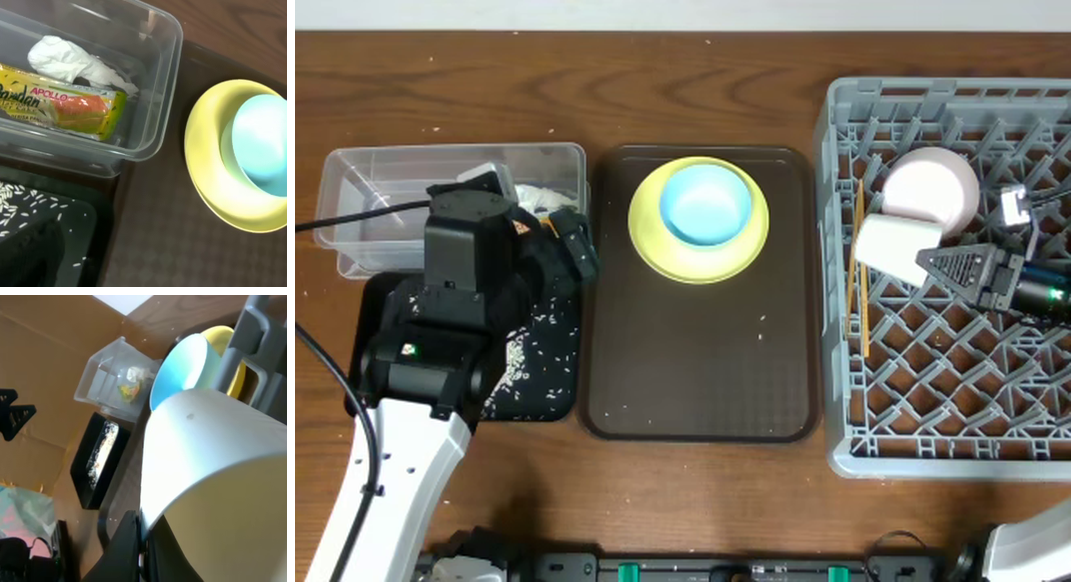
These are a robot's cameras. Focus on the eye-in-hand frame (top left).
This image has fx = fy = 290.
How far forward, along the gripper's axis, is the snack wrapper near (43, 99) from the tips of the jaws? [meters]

The snack wrapper near (43, 99) is 0.181 meters ahead.

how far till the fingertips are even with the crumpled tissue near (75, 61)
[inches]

The crumpled tissue near (75, 61): 8.0 inches.

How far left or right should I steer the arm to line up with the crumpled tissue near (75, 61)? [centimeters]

10.5 centimeters to the left, approximately.

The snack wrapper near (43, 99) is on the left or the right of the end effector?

From what I can see, left.

